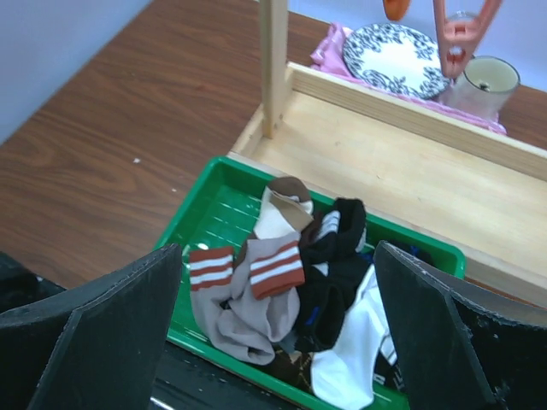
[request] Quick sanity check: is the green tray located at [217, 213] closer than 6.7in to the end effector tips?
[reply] No
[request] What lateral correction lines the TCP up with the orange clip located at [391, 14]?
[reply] 2.9in right
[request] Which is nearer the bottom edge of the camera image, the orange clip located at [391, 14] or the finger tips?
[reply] The finger tips
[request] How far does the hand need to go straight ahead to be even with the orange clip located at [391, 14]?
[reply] Approximately 6.0in
